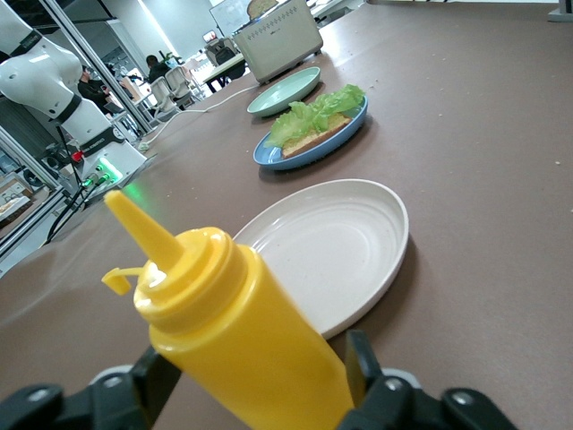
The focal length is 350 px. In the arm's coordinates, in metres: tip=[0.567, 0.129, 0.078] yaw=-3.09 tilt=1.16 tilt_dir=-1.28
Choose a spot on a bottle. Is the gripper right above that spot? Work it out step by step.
Bottle: pixel (242, 340)
Going straight down, the gripper lands at: (337, 417)
Error right in the picture ≈ 0.020 m (as if seen from straight overhead; perspective puts the point's pixel left of the landing spot)
Error up in the picture ≈ -0.035 m (as if seen from straight overhead; perspective puts the point's pixel above the landing spot)
Picture right, in the arm's axes = (cos(yaw), sin(yaw)) = (cos(-3.09), sin(-3.09)) = (-0.999, -0.052)
Picture up, in the arm's axes = (-sin(yaw), cos(yaw)) = (0.052, -0.999)
Move = error right · picture right + error up · picture up = 0.020 · (-0.999, -0.052) + (-0.035) · (0.052, -0.999) = (-0.022, 0.034) m
Goal = tip + move = (0.567, 0.129) + (-0.022, 0.034) = (0.545, 0.163) m
Length of the move = √((-0.022)² + 0.034²) = 0.040 m
Lined up (within 0.02 m)? 0.040 ≥ 0.02, so no
